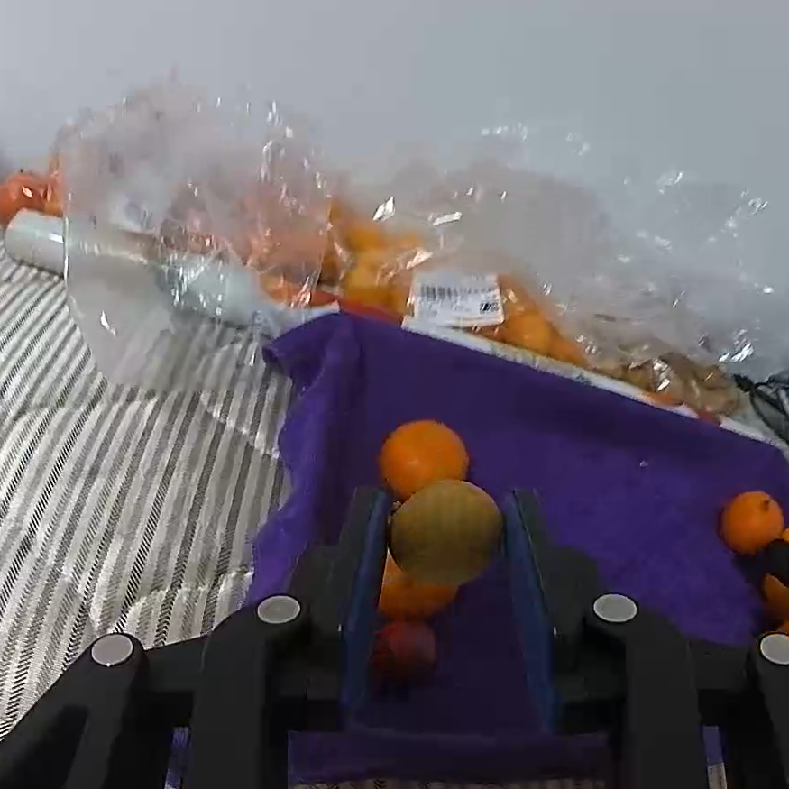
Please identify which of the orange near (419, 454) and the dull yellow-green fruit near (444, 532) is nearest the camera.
Going with the dull yellow-green fruit.
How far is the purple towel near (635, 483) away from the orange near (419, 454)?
Roughly 15.4cm in a straight line.
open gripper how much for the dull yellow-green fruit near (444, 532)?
My estimate is 2.6cm.
